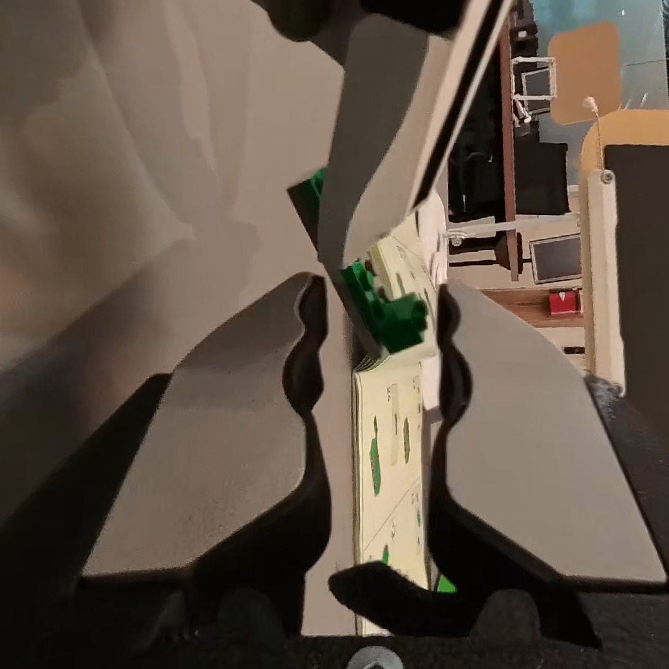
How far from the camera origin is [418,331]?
13.2 cm

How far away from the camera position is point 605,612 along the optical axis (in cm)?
5.7

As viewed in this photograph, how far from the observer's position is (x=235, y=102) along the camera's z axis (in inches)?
6.87

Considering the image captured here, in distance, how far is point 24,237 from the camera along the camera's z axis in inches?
4.05

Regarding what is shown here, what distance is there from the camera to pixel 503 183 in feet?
5.595

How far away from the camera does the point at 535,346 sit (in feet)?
0.320

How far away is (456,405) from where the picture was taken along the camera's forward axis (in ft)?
0.312

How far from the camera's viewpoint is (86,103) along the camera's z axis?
0.117m

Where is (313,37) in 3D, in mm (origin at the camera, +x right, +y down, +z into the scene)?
(-3, -54, 93)

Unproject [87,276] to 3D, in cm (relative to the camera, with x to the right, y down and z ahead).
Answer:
(-5.2, -1.3, 11.7)

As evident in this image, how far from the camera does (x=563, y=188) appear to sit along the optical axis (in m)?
2.602

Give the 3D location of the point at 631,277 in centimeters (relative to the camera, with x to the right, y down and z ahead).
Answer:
(27.3, -5.4, 44.5)
